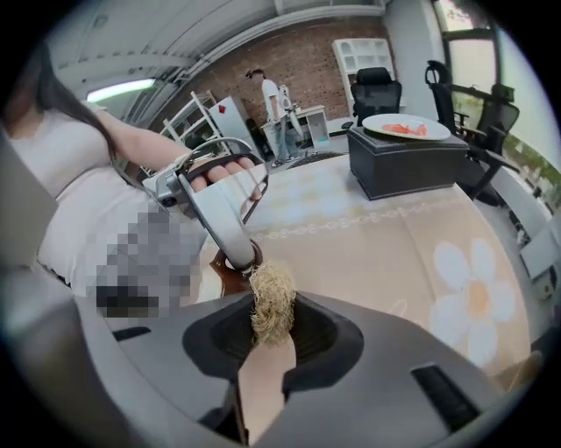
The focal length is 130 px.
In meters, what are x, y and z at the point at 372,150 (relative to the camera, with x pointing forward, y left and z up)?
(0.146, -0.135, 0.108)

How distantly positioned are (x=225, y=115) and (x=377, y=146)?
284.3cm

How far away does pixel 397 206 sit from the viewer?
0.175 metres

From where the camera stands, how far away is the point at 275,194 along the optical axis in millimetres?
323

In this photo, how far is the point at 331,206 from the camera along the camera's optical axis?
0.761 ft

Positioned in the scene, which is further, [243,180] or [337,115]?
[337,115]

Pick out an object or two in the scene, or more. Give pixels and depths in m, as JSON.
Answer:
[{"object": "brush", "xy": [267, 293], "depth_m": 0.086}]

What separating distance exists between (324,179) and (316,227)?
0.459 feet

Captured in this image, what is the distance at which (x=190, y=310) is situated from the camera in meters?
0.060

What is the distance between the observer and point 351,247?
0.170m

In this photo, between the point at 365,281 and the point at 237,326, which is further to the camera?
the point at 365,281

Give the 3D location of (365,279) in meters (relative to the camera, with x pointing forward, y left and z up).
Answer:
(0.137, -0.109, -0.065)

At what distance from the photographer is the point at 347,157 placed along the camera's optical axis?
315 mm

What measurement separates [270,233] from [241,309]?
17.6 centimetres

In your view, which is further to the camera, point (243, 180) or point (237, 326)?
point (243, 180)

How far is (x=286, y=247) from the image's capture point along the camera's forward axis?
214 millimetres

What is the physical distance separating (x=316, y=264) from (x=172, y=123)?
11.309 ft

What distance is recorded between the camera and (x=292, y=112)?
1814 mm
